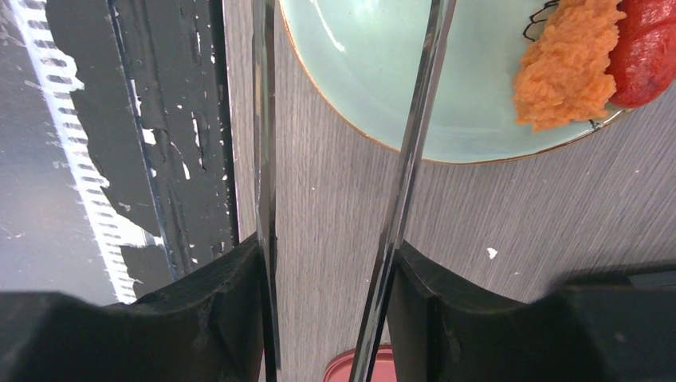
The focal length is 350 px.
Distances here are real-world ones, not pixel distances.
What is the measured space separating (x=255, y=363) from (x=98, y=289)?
313 millimetres

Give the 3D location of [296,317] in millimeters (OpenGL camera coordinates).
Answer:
(-35, -114, -320)

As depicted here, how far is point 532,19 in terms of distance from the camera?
16.8 cm

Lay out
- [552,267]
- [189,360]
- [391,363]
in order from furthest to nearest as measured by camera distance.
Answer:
[391,363] > [552,267] > [189,360]

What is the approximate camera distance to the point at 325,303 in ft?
0.996

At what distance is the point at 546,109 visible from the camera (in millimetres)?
155

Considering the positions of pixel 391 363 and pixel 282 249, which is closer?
pixel 282 249

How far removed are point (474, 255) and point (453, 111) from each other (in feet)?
0.384

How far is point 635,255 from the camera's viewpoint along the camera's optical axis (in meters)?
0.231

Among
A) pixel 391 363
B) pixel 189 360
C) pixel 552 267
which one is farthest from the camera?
pixel 391 363

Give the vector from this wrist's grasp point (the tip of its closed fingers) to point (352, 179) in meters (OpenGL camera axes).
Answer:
(0.016, 0.029, -0.086)

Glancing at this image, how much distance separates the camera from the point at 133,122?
234mm

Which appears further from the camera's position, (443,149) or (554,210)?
(554,210)

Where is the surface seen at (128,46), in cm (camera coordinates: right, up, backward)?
(-12.5, 9.1, -20.9)

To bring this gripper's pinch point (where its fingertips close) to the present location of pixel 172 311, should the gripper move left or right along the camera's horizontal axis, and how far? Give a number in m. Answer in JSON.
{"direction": "left", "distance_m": 0.023}

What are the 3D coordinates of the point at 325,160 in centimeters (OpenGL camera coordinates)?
(-0.5, 2.3, -23.0)

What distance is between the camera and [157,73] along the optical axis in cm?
21.6

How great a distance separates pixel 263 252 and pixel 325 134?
4.73 inches

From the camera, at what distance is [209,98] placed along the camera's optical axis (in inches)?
8.65

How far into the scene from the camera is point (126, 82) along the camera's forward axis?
8.64 inches

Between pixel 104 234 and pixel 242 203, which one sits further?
pixel 104 234

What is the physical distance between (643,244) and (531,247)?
0.224ft

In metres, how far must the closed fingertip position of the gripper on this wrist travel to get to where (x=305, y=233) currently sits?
0.119

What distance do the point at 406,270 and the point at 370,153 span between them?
0.136m

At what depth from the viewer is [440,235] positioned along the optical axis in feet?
0.811

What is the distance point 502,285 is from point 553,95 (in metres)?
0.162

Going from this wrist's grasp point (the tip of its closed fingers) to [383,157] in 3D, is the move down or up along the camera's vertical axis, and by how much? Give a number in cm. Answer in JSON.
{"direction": "up", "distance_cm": 4.2}
